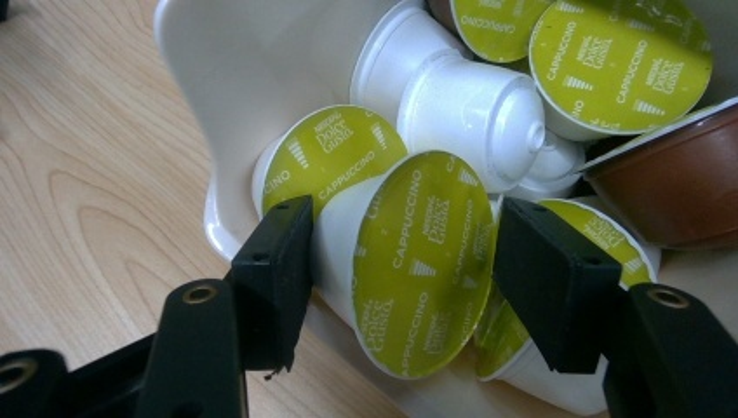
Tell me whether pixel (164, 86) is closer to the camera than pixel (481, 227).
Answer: No.
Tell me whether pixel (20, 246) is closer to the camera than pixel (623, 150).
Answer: No.
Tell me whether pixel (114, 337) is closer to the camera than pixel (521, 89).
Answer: No.
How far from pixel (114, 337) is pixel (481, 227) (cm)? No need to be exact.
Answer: 15 cm.
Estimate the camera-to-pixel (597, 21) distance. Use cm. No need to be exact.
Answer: 12 cm.
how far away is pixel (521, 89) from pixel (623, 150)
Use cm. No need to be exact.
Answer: 3 cm.
